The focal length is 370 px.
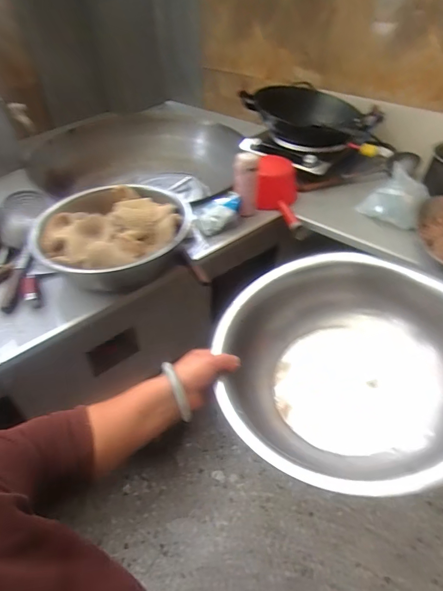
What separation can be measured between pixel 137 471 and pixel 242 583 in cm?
48.0

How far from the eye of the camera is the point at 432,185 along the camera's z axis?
1173mm

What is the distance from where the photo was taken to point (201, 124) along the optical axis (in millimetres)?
1653

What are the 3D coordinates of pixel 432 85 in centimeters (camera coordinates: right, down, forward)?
(68.2, -67.8, 118.0)

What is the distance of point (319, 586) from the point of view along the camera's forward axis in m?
1.079

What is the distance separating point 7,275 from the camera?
905mm

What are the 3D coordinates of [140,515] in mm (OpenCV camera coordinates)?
(-269, 729, 1209)

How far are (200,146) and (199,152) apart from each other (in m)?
0.031

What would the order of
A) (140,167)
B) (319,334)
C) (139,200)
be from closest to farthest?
(319,334), (139,200), (140,167)

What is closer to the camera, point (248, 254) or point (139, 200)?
point (139, 200)

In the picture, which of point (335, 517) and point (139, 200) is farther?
point (335, 517)

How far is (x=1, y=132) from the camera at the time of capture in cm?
138.6

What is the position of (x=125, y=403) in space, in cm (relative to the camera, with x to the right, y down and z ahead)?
(-11.5, 13.0, 43.7)

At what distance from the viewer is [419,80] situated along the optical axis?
1.200m

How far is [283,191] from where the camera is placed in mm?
1204

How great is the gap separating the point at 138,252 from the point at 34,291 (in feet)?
0.881

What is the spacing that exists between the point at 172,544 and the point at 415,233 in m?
1.211

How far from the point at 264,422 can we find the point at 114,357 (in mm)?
655

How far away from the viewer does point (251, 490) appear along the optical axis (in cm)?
127.0

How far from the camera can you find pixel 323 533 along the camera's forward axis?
1169mm

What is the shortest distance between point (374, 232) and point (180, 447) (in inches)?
40.07

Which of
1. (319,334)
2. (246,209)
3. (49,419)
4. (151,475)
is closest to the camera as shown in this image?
(49,419)

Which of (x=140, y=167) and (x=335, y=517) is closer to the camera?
(x=335, y=517)
